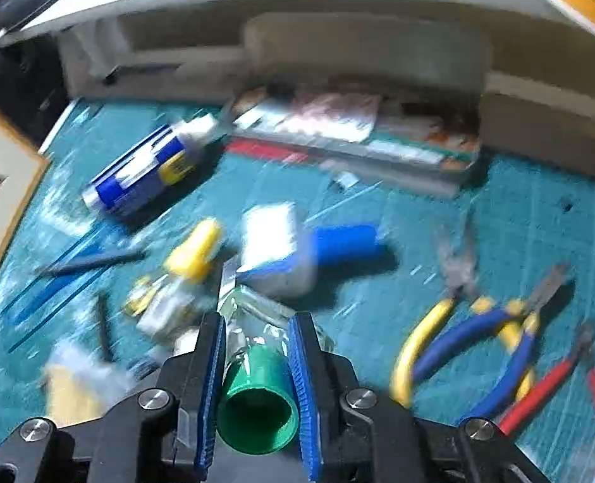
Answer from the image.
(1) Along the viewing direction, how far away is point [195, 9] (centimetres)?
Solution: 31 cm
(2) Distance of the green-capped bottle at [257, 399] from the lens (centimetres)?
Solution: 11 cm
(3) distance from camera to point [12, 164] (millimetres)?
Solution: 339 mm
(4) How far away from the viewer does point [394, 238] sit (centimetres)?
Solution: 25 cm
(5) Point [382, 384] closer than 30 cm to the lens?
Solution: yes
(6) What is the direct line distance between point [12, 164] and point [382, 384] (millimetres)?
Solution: 417 mm
